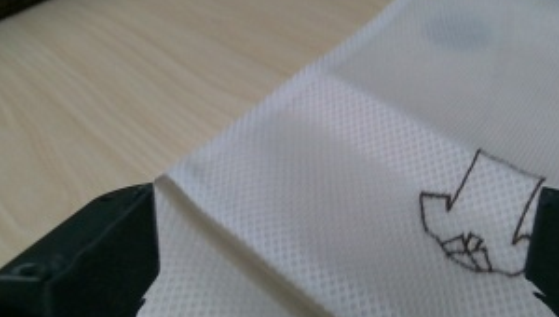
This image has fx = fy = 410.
**Question:** Can you tell how far the spot at pixel [451, 241] is from the camera? Report lengths in inches. No need to be exact.
**Answer:** 7

**Question:** For this image, determine the depth of the spot at pixel [304, 32]. Report lengths in inches. No need to be exact.
**Answer:** 12

**Question:** How far does the spot at pixel [263, 189] lie from the point of view of this shot? Report lengths in inches. No need to be exact.
**Answer:** 8

**Question:** From the viewpoint of this shot, is the spot at pixel [530, 295] under 3 inches away? True or false?
**Answer:** false

**Question:** depth from camera for the spot at pixel [302, 19]
Report lengths in inches. No need to be exact.
**Answer:** 12

